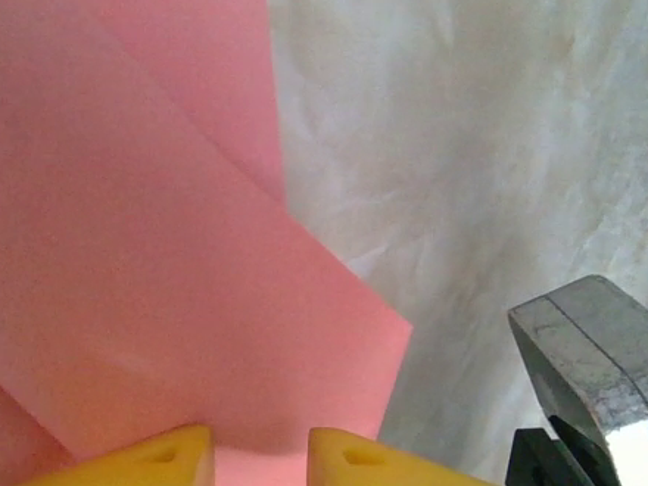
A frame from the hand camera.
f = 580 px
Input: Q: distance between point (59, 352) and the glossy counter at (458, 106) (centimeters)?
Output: About 11.4 centimeters, straight-line.
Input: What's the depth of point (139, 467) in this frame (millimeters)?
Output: Approximately 73 millimeters.
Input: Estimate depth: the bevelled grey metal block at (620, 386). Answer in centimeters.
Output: Estimated at 11.3 centimeters.
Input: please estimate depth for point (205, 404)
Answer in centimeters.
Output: 9.4 centimeters.
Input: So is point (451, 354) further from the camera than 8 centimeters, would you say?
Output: Yes
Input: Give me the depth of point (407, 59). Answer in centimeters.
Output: It's roughly 12.6 centimeters from the lens.
